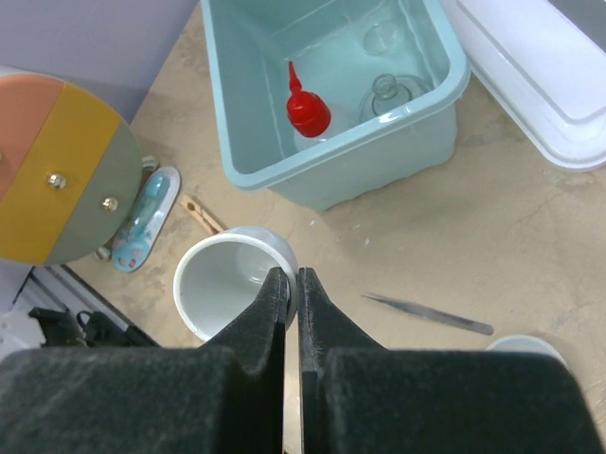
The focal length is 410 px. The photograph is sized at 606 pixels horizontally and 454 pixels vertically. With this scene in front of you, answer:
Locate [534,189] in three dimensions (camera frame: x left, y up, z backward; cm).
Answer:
(-21.5, 3.5, -38.3)

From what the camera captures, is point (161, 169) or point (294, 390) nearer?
point (294, 390)

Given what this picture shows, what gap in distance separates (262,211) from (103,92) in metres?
0.381

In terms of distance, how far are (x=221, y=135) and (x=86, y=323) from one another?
371 millimetres

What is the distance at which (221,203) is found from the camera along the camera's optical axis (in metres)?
0.549

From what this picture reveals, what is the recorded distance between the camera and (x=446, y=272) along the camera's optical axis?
0.396 metres

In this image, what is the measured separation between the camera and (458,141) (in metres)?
0.429

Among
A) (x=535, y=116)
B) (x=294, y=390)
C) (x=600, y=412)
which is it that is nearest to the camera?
(x=294, y=390)

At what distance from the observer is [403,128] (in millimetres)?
325

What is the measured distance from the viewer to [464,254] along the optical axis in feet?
1.291

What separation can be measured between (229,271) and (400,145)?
0.236 metres

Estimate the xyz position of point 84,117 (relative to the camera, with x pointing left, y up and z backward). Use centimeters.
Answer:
(27.0, 13.5, -50.5)

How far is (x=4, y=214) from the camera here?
469 millimetres

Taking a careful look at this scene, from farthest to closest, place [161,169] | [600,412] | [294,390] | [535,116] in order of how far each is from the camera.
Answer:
[161,169] > [535,116] > [600,412] > [294,390]

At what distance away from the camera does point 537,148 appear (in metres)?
0.393

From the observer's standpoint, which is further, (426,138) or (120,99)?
(120,99)

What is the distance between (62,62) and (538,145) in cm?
64.7

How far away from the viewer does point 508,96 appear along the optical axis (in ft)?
1.340

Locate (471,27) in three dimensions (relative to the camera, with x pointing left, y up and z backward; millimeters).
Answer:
(-185, 219, -455)

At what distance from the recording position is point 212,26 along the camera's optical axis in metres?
0.436

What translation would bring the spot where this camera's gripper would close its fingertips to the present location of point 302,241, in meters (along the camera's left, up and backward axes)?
(-0.003, 0.001, -0.327)

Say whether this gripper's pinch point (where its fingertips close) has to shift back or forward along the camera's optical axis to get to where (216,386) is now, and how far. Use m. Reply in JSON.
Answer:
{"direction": "back", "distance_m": 0.115}

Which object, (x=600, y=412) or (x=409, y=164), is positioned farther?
(x=409, y=164)

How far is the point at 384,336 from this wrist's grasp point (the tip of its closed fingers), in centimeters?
28.2

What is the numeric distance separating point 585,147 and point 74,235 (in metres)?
0.588

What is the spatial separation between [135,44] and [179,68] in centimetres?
9.0

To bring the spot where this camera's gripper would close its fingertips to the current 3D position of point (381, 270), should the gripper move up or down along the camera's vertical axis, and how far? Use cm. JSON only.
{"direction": "down", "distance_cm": 2.8}
